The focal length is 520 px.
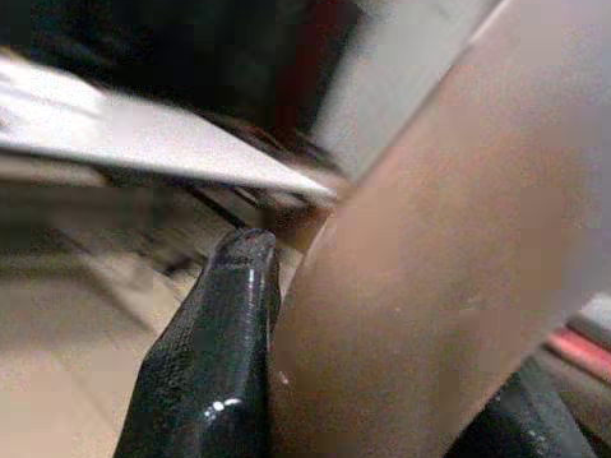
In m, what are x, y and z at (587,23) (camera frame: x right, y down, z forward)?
(0.035, -0.026, 0.065)

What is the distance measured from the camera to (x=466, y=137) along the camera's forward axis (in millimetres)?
71

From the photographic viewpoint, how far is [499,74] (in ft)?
0.230

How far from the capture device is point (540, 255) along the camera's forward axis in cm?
7.0

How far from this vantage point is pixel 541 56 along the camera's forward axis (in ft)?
0.222

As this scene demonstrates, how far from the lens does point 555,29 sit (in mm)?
67

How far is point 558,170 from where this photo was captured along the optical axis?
6.7cm

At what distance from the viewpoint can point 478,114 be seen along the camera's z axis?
0.071 m

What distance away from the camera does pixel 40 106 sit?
35.28 inches

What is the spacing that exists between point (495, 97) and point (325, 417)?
46 mm

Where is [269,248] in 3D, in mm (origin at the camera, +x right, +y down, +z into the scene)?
(-6, 3, 89)

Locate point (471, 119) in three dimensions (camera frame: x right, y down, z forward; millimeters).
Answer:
(23, -15, 71)

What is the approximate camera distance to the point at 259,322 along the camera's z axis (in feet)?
0.218
